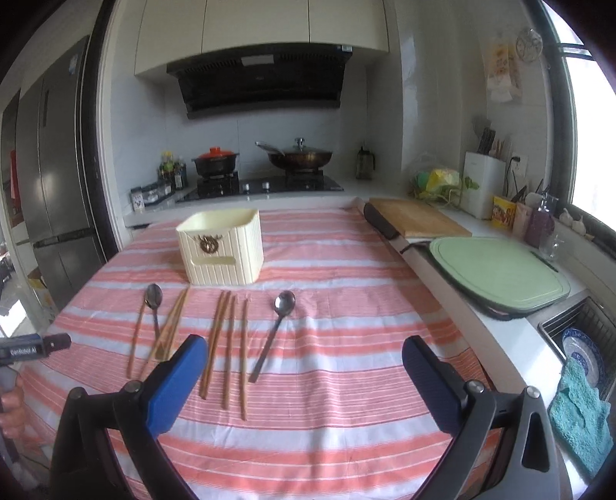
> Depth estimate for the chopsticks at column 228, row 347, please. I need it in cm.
Approximately 32.2cm.
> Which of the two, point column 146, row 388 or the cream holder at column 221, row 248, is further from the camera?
The cream holder at column 221, row 248.
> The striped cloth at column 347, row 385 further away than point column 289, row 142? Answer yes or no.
No.
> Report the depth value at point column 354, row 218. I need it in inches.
Approximately 31.5in.
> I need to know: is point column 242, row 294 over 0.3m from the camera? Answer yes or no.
Yes.
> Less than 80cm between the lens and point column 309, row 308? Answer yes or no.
Yes.
